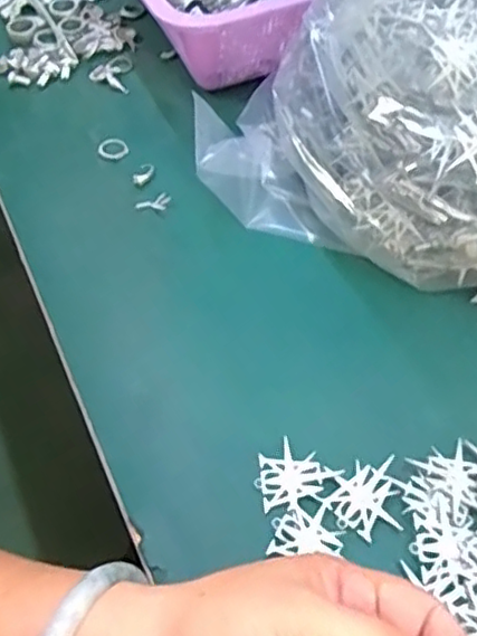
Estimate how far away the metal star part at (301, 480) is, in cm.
33.1
